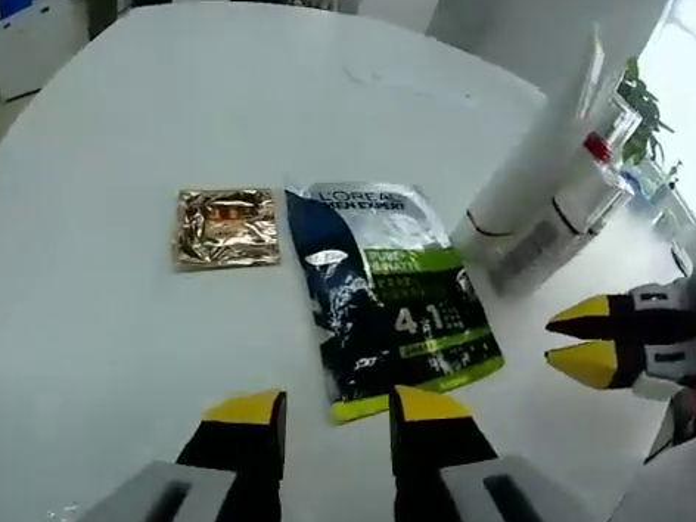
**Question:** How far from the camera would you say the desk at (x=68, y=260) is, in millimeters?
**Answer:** 129 millimeters

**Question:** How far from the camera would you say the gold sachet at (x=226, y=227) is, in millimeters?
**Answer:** 177 millimeters

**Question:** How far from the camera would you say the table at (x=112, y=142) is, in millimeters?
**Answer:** 189 millimeters

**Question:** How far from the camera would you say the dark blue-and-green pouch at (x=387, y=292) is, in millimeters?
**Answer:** 179 millimeters

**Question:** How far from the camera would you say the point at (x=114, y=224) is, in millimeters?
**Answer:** 153 millimeters

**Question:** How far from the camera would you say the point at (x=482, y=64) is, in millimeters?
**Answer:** 837 millimeters

